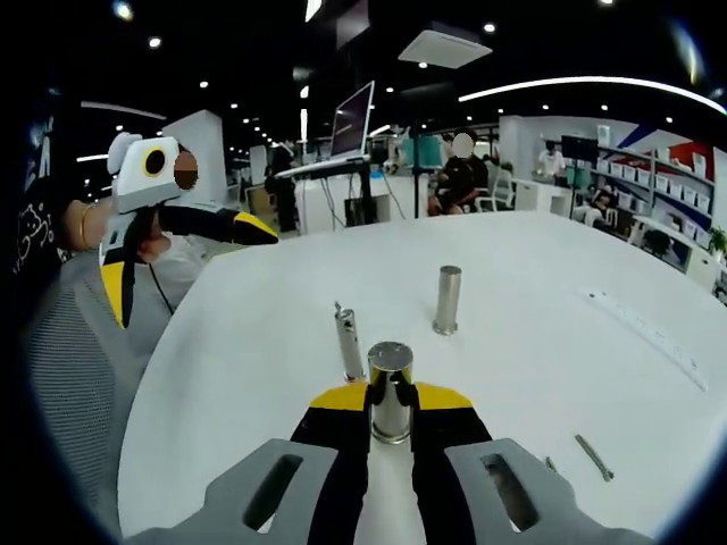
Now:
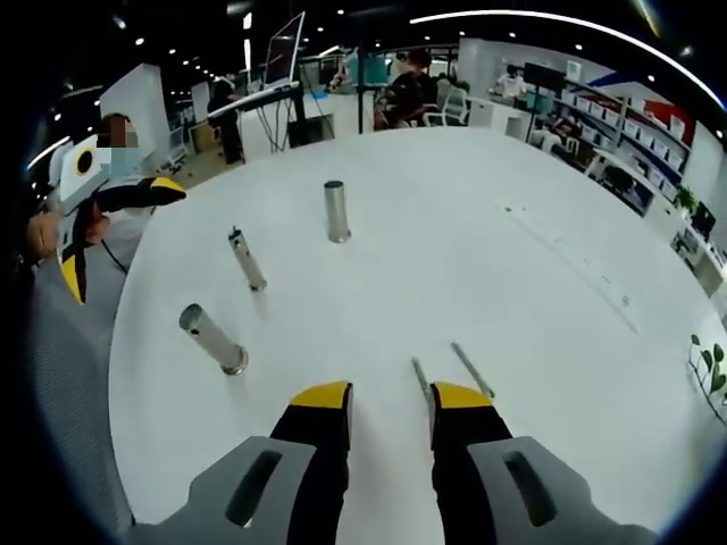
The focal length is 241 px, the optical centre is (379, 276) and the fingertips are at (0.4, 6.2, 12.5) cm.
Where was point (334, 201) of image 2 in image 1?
[449, 288]
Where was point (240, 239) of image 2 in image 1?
[351, 320]
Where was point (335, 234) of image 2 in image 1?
[442, 325]
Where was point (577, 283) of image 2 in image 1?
[657, 356]
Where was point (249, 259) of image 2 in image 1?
[356, 346]
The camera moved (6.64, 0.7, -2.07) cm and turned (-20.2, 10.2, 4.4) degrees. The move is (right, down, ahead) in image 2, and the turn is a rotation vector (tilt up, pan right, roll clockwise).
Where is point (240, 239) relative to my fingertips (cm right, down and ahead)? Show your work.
Same point in image 1: (351, 320)
Lens distortion: too large to triangulate
Depth by eye ≈ 16.8 cm
Right of the camera ≈ -11.1 cm
Down from the camera ≈ -3.0 cm
From the fingertips = (right, down, depth) − fingertips = (-11.1, -3.0, 16.8) − (0.4, 6.2, 12.5) = (-11.5, -9.2, 4.3) cm
Between the fingers? no
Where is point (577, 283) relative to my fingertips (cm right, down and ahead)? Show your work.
Same point in image 1: (657, 356)
Lens distortion: too large to triangulate
Depth by eye ≈ 21.3 cm
Right of the camera ≈ 23.4 cm
Down from the camera ≈ 0.8 cm
From the fingertips = (right, down, depth) − fingertips = (23.4, 0.8, 21.3) − (0.4, 6.2, 12.5) = (23.0, -5.4, 8.8) cm
Between the fingers? no
